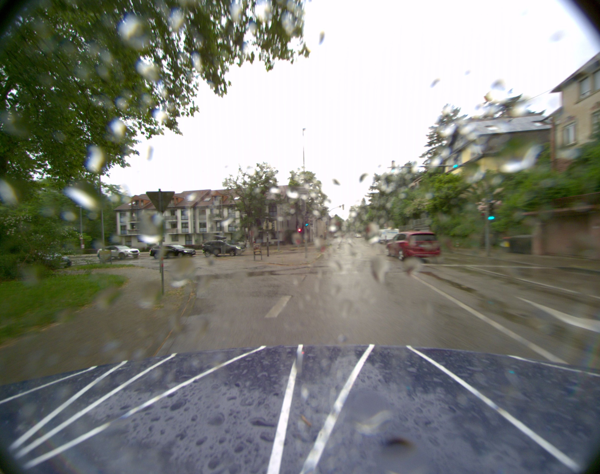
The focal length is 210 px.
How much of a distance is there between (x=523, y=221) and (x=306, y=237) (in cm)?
3939

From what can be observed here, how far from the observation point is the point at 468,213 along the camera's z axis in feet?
71.2

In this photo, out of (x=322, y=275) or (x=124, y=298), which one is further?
(x=322, y=275)

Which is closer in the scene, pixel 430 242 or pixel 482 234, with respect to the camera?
pixel 430 242

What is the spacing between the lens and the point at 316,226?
209 feet

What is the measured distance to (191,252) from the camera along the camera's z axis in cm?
2234

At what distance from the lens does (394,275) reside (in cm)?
839

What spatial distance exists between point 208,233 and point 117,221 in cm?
3009

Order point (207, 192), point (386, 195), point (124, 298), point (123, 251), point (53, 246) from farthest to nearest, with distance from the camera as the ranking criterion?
point (386, 195)
point (207, 192)
point (123, 251)
point (53, 246)
point (124, 298)

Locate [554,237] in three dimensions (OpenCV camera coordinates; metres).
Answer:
(13.54, -0.12, 11.24)

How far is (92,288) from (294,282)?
725cm

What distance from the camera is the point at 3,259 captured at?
925 cm

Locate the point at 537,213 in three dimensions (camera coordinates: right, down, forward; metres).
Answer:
(12.71, -1.37, 11.36)

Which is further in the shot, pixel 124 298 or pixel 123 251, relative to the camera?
pixel 123 251

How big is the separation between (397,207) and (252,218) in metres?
24.6

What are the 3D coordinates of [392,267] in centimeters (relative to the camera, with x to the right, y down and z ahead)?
(445, 136, 1024)

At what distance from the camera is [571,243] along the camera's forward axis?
1045 cm

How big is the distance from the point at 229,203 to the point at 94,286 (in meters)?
37.5

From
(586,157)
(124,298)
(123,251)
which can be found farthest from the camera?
(123,251)

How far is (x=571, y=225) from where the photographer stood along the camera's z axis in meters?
10.5

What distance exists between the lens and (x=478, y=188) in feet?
68.5

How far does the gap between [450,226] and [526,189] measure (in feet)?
29.4

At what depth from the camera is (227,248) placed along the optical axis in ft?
69.6
